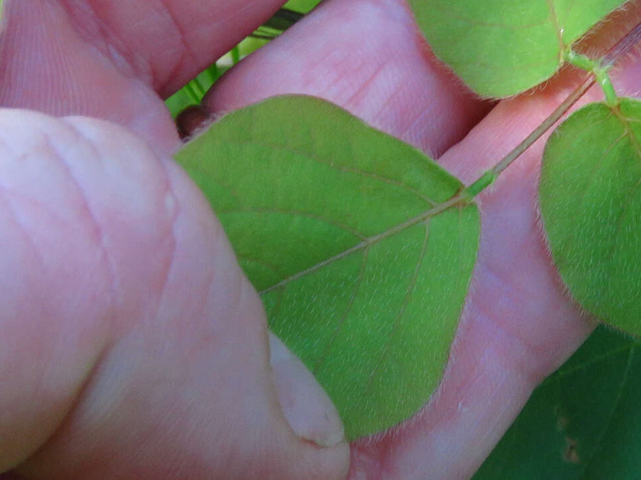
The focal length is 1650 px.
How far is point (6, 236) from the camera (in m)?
0.148
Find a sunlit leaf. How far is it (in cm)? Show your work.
Pixel: (344, 246)
Endpoints: (254, 104), (432, 393)
Size in pixels = sqrt((432 - 254)^2 + (393 - 104)^2) = 339 px
Physical size: about 3.7 cm
Depth = focal length * physical size / size in pixels = 1650 * 3.7 / 339 = 18.0 cm
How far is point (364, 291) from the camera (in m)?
0.182
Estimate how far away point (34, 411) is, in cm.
15.0
